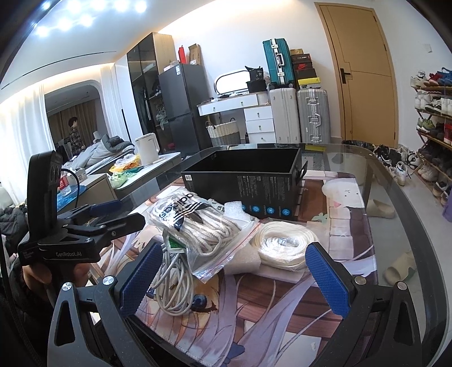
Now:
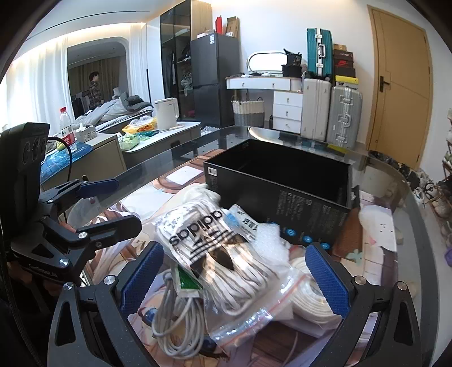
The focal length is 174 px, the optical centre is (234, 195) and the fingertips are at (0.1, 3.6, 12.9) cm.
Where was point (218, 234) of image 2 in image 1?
[191, 205]
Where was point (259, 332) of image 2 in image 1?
[240, 284]
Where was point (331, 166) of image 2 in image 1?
[284, 153]
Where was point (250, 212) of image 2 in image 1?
[222, 202]
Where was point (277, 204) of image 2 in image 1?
[238, 188]
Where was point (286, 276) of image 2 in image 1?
[246, 228]
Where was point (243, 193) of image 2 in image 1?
[214, 189]
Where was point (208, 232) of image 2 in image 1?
[184, 206]
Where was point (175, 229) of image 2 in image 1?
[162, 209]
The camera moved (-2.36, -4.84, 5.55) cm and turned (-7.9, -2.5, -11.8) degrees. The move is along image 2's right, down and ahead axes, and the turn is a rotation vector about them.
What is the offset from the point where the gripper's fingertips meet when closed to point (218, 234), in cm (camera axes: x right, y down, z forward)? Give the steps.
Same point in image 1: (191, 205)
Lens distortion: small
Without the rotation = (191, 205) rotated by (7.9, 2.5, 11.8) degrees = (200, 173)
Shift in y = 173 - 234 = -61 px
Pixels from centre = 173 - 195 = -22 px
Depth = (focal length · move down - pixels from centre · move ahead) / shift = (174 · (-4.84) - (-22) · 5.55) / (-61) = (-842.16 - (-122.1)) / (-61) = -720.06 / (-61) = 11.8 cm
Right of the camera = (x - centre x) · depth / focal length = (218 - 234) · 11.8 / 174 = -1.1 cm
Down from the camera = (y - centre y) · depth / focal length = (234 - 195) · 11.8 / 174 = 2.6 cm
Offset = (right, down, depth) - fingertips = (-1.1, 2.6, 11.8) - (0.1, 3.6, 12.9) = (-1.2, -1.0, -1.1) cm
Is that point where the fingertips would close? maybe
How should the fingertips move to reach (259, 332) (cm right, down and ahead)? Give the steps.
Same point in image 1: (240, 284)
Lens distortion: too large to triangulate
Depth by eye ≈ 11.2 cm
Right of the camera ≈ 2.1 cm
Down from the camera ≈ 11.6 cm
Offset = (right, down, depth) - fingertips = (2.1, 11.6, 11.2) - (0.1, 3.6, 12.9) = (2.0, 8.0, -1.7) cm
Is that point where the fingertips would close? no
